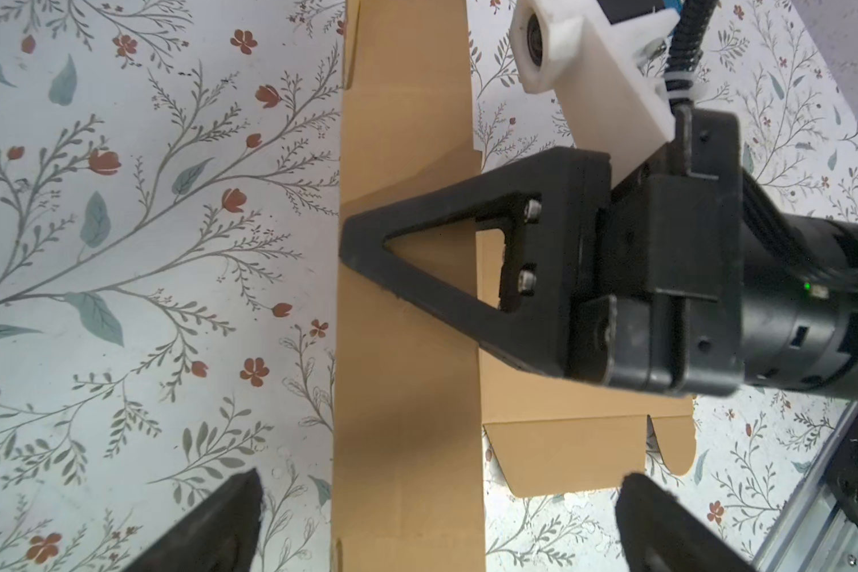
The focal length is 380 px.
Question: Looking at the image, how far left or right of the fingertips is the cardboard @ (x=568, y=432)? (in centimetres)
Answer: The off-center distance of the cardboard @ (x=568, y=432) from the gripper centerline is 8.9 cm right.

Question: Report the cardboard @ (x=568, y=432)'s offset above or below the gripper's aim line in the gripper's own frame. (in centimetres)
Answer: The up/down offset of the cardboard @ (x=568, y=432) from the tool axis, in the tool frame, is 13.1 cm down.

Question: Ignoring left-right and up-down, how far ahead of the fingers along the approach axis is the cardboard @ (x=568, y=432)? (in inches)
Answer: Ignoring sideways offset, the cardboard @ (x=568, y=432) is ahead of the fingertips along the gripper's axis by 5.4 in.

